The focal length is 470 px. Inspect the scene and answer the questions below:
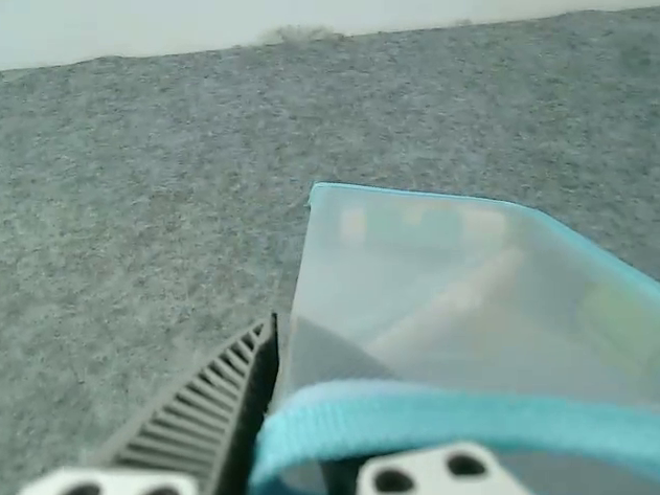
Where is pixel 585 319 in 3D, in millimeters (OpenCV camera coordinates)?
(105, 30, 195)

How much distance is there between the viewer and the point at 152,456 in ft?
0.253

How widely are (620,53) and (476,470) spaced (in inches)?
13.55

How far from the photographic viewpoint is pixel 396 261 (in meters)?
0.216

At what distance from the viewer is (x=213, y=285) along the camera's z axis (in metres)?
0.230

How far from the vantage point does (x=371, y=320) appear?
7.84 inches

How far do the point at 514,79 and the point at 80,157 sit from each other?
0.277 m

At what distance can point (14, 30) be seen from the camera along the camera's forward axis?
32.3 centimetres

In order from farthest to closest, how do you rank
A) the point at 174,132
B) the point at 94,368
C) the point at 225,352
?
the point at 174,132, the point at 94,368, the point at 225,352

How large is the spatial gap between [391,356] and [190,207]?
138mm

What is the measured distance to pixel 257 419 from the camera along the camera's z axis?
0.098 m

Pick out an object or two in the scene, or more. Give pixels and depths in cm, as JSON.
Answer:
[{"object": "pouch", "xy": [446, 300], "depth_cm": 20.1}]

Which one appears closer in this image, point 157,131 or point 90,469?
point 90,469

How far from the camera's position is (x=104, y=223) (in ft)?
0.833

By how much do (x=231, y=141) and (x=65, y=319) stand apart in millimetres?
133

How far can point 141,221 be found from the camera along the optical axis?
254 millimetres

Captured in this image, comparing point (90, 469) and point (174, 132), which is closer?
point (90, 469)

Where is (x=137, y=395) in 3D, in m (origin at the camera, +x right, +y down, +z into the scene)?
(-0.082, 0.063, 0.202)
